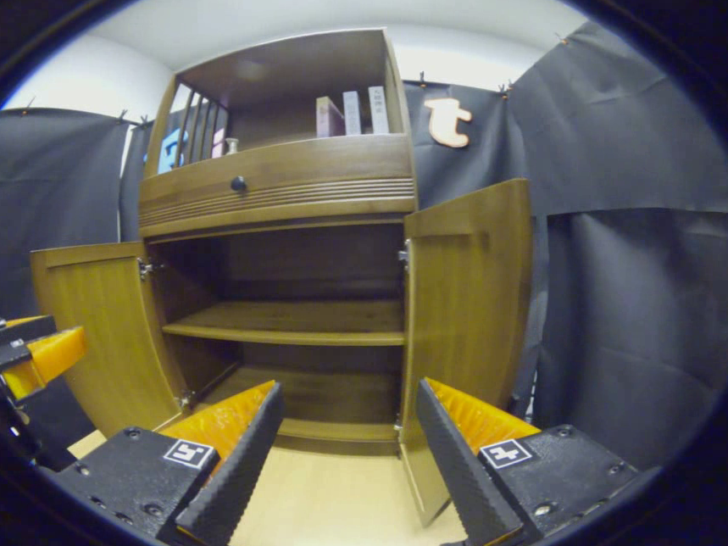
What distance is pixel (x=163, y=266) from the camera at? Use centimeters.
Roughly 51.0 centimeters
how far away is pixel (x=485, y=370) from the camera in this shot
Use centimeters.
Roughly 17.1 centimeters
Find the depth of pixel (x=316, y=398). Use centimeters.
Roughly 65.4 centimeters
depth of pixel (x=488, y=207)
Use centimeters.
Roughly 16.6 centimeters
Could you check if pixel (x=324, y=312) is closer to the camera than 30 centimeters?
No
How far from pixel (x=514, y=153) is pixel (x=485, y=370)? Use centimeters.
Roughly 113.9 centimeters
